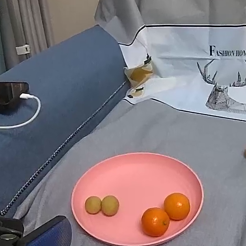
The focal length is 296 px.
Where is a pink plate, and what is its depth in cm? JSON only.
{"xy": [130, 174], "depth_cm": 50.2}
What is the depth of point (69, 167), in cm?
49.6
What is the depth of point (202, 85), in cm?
77.0
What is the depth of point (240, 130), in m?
0.619
